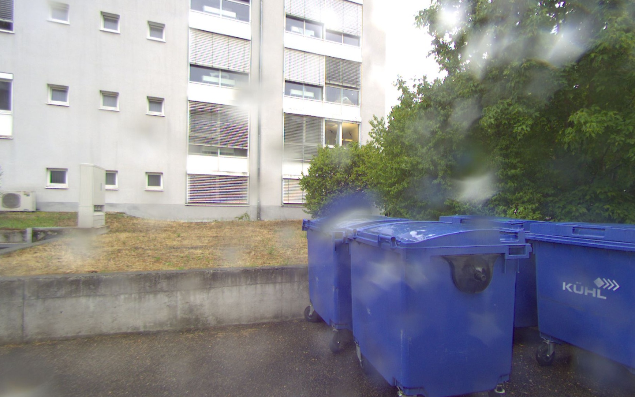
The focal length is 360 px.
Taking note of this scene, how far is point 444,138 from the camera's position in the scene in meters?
8.32

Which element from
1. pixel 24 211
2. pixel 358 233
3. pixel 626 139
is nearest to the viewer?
pixel 358 233

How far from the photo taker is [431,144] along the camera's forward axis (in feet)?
28.3

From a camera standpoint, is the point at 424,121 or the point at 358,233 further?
the point at 424,121

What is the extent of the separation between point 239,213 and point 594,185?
12.5m

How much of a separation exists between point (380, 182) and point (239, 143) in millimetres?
9072

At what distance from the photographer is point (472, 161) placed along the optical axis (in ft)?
25.8

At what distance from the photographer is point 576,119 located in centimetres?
541

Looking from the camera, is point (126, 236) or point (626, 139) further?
point (126, 236)

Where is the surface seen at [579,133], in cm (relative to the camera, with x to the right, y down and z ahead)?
(405, -97, 552)

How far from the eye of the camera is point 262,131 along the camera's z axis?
56.6 feet

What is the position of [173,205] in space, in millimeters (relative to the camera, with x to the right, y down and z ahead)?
(-6206, 278, 15615)

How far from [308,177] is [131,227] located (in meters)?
6.21

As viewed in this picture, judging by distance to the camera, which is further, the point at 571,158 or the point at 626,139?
the point at 571,158

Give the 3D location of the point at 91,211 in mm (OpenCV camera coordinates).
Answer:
(-5721, 317, 9192)

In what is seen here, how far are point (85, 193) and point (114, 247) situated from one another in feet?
12.2

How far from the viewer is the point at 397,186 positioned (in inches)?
356

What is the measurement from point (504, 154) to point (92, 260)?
757 centimetres

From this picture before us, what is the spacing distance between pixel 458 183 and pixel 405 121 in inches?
68.7

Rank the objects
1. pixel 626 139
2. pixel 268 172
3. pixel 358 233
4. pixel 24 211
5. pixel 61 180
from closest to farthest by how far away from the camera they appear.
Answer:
1. pixel 358 233
2. pixel 626 139
3. pixel 24 211
4. pixel 61 180
5. pixel 268 172

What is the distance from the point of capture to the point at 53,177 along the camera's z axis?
46.3 feet

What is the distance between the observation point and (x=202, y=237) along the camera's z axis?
26.3ft

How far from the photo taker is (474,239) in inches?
95.2
